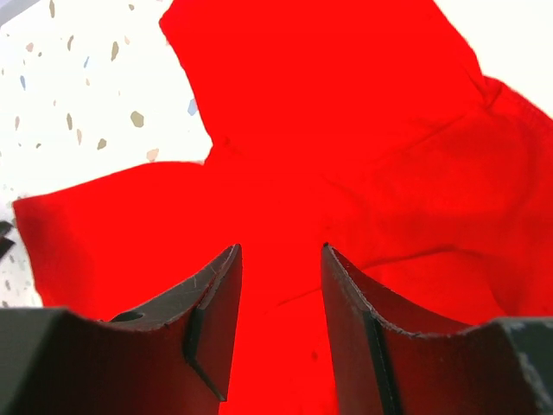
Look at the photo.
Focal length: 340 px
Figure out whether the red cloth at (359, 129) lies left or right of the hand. Right
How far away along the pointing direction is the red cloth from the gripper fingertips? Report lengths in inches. 3.9 inches
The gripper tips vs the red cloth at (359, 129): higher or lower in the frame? Lower
